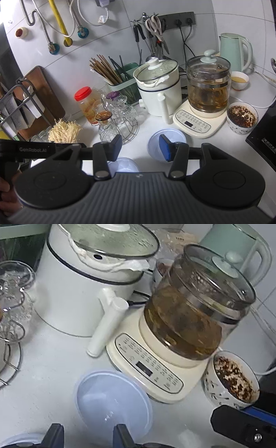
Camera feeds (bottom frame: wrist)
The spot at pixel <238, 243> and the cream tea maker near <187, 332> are 39.5 cm apart.
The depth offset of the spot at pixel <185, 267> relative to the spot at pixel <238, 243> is -28.3 cm.
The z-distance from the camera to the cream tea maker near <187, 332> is 50.1 cm.
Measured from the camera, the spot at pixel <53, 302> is 48.1 cm away.
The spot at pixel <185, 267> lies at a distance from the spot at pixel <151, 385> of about 19.4 cm.
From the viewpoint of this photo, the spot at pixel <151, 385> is 48.2 cm away.
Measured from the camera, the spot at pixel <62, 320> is 49.9 cm away.
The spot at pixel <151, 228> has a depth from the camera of 95.2 cm.
